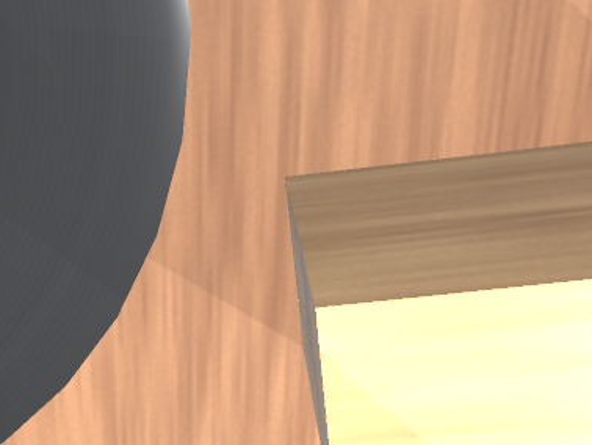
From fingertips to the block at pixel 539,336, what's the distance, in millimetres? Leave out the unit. 57
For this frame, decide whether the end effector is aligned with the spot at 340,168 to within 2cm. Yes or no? No
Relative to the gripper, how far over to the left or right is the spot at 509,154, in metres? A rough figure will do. right 0.05
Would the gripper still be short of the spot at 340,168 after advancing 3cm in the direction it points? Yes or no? No
